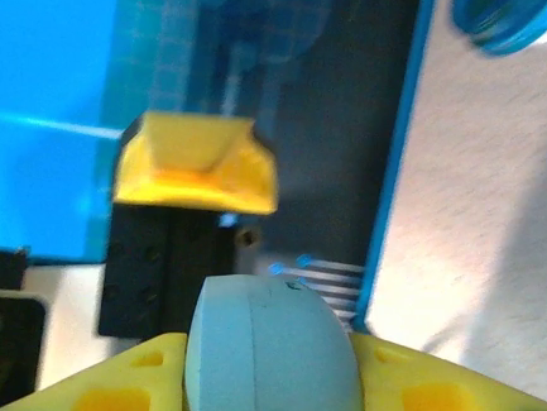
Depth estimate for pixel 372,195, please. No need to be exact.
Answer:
73cm
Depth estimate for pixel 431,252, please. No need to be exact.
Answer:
52cm
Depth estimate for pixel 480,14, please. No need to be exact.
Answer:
28cm
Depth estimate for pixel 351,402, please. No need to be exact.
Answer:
7cm
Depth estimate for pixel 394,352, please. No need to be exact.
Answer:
8cm
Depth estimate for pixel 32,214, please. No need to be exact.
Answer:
69cm
